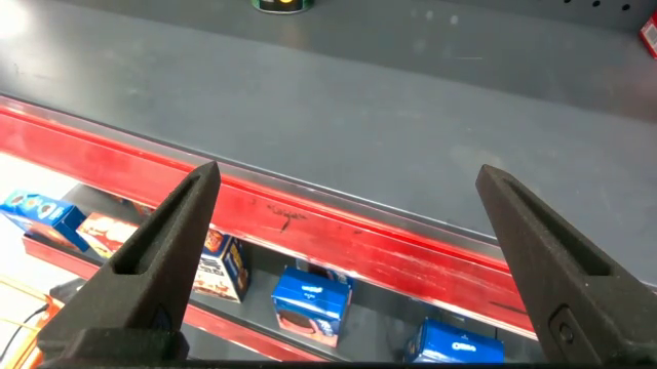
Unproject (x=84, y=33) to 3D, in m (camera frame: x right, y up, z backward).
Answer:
(-0.229, 0.143, -0.314)

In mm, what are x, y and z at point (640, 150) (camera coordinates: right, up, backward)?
(210, 23, -224)

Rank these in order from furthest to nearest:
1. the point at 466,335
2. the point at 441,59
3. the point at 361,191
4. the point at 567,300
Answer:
1. the point at 466,335
2. the point at 441,59
3. the point at 361,191
4. the point at 567,300

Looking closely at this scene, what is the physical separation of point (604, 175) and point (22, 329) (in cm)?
134.6

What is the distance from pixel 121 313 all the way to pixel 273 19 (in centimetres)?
32.9

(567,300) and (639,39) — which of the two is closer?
(567,300)

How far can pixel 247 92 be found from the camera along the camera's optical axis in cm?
25.7

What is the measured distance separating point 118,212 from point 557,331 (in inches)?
28.36

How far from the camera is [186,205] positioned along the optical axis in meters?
0.09

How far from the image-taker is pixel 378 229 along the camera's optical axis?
0.19m

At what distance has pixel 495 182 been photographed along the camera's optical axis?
10.9cm

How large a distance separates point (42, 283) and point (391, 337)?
3.553ft

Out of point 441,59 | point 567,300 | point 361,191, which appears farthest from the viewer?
point 441,59

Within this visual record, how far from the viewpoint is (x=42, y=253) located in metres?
0.65

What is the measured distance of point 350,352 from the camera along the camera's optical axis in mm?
521

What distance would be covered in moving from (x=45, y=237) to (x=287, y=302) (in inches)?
19.75

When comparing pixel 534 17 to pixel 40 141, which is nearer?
pixel 40 141

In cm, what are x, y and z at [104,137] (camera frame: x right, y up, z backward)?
(-14.9, 3.1, -22.2)

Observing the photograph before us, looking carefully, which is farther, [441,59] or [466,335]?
[466,335]

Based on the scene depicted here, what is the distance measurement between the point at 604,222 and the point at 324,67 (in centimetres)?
22.0

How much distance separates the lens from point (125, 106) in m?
0.24

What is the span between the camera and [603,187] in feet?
0.67

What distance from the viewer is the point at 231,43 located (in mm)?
303
